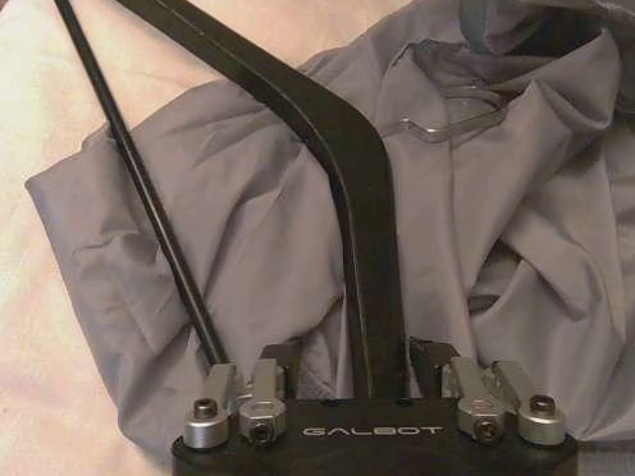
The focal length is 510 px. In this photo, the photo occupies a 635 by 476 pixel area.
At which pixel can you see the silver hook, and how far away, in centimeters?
(435, 133), 26.7 centimeters

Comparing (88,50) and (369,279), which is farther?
(88,50)

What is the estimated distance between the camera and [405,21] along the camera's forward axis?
1.072 ft

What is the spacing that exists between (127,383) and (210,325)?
3.9 cm

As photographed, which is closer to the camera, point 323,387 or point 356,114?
point 323,387

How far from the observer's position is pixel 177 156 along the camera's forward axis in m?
0.251

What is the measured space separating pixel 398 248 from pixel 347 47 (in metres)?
0.151

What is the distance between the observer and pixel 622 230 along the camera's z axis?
0.292 meters

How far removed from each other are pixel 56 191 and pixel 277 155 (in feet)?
0.342

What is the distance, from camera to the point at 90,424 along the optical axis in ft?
0.659

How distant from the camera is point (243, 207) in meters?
0.239

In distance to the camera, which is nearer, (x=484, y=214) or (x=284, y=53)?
(x=484, y=214)

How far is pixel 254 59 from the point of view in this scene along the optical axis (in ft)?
0.891

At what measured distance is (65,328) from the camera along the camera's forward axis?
21.5 centimetres

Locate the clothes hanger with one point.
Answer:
[304, 118]

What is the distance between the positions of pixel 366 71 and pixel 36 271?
207mm

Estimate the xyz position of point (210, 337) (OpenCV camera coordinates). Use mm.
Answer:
(-44, 41, 210)

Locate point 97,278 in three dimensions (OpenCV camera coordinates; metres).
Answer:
(-0.093, 0.017, 0.215)

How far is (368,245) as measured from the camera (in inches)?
8.73
